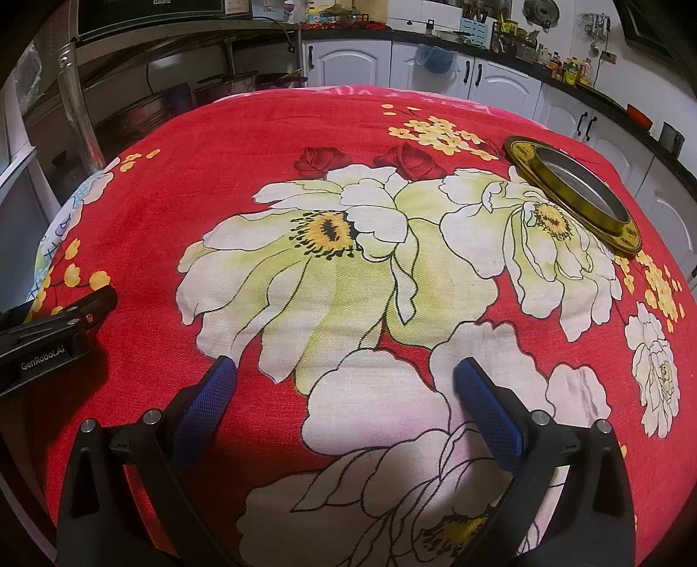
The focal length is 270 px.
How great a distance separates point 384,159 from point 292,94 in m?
0.253

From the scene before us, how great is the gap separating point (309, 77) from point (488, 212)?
1.330 metres

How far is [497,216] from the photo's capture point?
140mm

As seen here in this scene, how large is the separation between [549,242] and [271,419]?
17.7 cm

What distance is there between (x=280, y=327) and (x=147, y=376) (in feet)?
0.218

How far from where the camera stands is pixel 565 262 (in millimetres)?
124

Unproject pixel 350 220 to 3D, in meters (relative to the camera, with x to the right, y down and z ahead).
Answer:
(0.002, -0.035, 0.136)

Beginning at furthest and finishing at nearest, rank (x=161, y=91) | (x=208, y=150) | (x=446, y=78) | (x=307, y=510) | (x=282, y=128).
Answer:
1. (x=446, y=78)
2. (x=161, y=91)
3. (x=282, y=128)
4. (x=208, y=150)
5. (x=307, y=510)

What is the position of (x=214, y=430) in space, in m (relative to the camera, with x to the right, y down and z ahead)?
(-0.048, 0.053, 0.079)

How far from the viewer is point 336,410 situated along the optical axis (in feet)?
0.288

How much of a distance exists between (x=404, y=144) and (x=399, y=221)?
106 mm

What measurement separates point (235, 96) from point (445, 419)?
609 mm

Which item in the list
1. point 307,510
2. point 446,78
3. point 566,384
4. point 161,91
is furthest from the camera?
point 446,78

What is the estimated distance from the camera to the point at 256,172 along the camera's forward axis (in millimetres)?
176

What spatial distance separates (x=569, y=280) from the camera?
0.117 m

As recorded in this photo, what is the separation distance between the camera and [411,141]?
7.81 inches

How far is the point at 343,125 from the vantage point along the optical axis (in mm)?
222

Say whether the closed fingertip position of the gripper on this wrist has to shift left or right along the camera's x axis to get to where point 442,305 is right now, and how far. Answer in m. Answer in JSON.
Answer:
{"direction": "right", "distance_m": 0.040}

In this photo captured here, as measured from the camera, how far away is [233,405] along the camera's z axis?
0.283 feet

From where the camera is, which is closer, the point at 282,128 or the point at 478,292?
the point at 478,292

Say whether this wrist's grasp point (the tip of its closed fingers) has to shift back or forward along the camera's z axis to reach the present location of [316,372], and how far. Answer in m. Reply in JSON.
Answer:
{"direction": "back", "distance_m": 0.033}

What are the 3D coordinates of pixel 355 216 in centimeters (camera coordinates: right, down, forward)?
(0.5, -3.7, 13.8)

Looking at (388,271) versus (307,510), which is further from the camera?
(388,271)

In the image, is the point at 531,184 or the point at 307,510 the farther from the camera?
the point at 531,184

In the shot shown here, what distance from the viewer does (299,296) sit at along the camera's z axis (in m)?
0.112

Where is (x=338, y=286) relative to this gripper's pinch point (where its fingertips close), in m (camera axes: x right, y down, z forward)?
(-0.004, -0.036, -0.016)

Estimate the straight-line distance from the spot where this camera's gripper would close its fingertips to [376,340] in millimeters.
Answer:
33
